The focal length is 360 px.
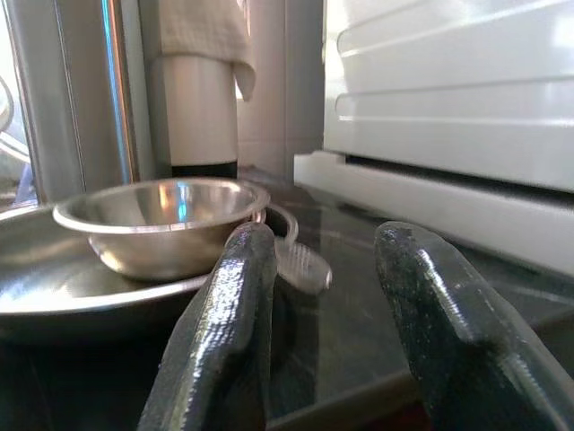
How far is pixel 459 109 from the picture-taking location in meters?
0.340

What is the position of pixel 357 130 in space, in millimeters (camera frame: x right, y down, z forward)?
(95, -106, 477)

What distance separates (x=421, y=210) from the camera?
384mm

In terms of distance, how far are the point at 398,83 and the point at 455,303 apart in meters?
0.391

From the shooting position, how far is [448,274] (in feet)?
0.222

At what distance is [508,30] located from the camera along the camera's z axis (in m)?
0.295

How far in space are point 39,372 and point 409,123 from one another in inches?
15.14

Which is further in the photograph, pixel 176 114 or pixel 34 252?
pixel 176 114

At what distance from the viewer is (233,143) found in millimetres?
530

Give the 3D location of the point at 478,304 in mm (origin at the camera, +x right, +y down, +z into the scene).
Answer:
(33, 17, 61)

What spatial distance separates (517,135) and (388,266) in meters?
0.279

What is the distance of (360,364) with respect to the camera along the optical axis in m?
0.154

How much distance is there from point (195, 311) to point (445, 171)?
374 mm

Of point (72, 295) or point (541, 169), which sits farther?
point (541, 169)

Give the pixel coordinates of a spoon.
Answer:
(301, 265)

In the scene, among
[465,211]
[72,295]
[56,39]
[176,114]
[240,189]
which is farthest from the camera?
[176,114]

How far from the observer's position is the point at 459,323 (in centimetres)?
6.0

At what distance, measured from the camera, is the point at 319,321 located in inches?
7.19
